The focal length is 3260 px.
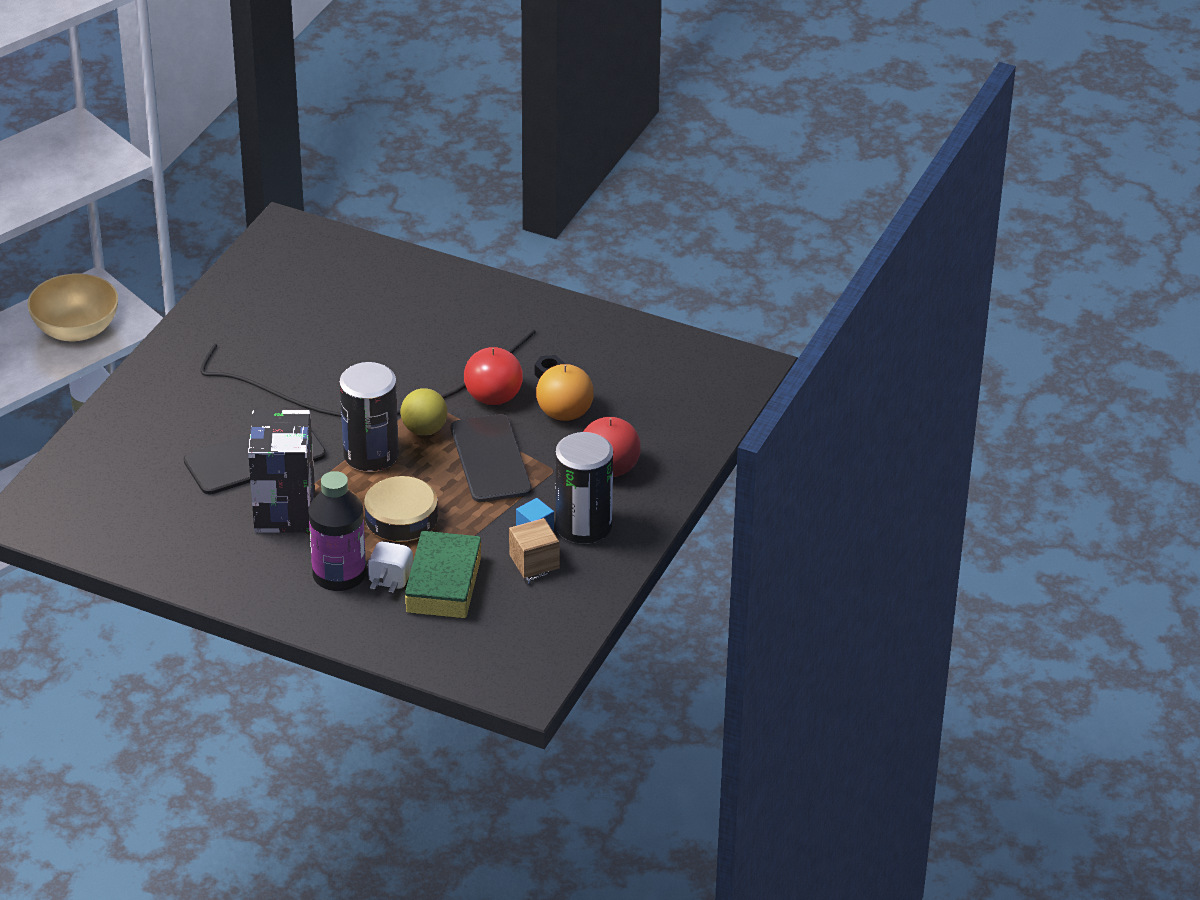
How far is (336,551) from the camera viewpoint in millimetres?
3686

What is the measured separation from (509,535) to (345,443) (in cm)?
25.4

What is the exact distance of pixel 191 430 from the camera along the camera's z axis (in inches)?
155.15

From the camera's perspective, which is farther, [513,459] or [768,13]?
[768,13]

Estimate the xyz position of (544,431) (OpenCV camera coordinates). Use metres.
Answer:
(-0.067, -0.022, 3.946)

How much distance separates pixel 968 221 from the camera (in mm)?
3679

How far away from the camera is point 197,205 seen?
580.9 cm

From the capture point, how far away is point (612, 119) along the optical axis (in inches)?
229.38

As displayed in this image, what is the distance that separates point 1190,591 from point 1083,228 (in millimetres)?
948

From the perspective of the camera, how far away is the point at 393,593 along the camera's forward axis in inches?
145.99

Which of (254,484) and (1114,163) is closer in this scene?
(254,484)

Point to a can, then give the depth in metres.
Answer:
(584, 488), 3.731 metres

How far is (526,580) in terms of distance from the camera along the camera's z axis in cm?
373.3

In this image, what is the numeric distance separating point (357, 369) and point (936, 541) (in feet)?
2.45

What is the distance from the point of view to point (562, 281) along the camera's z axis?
5.65 m

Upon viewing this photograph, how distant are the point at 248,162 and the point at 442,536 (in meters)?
1.82

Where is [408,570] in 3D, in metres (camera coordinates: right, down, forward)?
(-0.219, 0.138, 3.724)

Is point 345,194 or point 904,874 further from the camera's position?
point 345,194

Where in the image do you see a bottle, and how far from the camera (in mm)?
(337, 535), 3670 mm
